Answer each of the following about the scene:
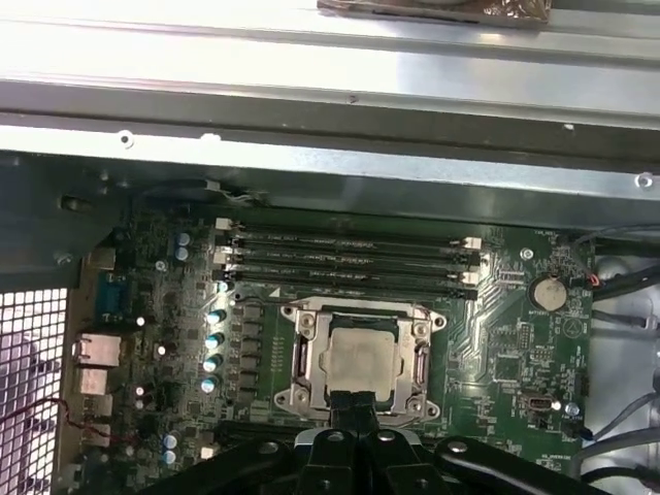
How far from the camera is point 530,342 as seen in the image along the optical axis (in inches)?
10.00

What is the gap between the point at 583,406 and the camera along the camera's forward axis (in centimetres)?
25.2

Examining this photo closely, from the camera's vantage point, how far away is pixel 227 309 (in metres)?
0.25

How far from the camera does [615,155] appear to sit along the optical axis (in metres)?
0.11

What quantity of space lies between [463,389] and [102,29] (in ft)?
1.13

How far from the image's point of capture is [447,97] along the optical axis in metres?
0.28

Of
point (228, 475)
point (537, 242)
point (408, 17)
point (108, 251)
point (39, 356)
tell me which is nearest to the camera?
point (228, 475)

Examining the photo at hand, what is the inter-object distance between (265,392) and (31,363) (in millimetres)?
124

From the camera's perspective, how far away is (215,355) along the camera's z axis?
9.97 inches

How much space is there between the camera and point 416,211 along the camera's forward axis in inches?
9.13

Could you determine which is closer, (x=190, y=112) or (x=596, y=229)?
(x=190, y=112)

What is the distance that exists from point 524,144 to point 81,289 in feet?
0.76

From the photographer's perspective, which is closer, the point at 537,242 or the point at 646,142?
the point at 646,142

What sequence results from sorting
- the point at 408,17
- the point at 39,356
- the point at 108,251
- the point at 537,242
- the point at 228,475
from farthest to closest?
the point at 408,17 > the point at 537,242 > the point at 108,251 > the point at 39,356 > the point at 228,475

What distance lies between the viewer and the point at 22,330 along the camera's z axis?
18.8 cm

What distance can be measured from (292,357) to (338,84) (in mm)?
186

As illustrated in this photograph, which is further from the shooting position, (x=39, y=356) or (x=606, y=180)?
(x=39, y=356)

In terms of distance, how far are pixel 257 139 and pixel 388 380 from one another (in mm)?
183

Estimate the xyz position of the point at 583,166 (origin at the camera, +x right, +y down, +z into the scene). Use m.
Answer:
(0.067, -0.023, 0.107)

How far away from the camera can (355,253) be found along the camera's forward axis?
25.4 cm

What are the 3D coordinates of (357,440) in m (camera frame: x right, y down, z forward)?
(0.009, 0.054, 0.117)

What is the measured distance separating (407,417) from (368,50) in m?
0.24

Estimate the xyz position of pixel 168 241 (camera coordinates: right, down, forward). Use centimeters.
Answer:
(-10.0, -0.6, 25.6)
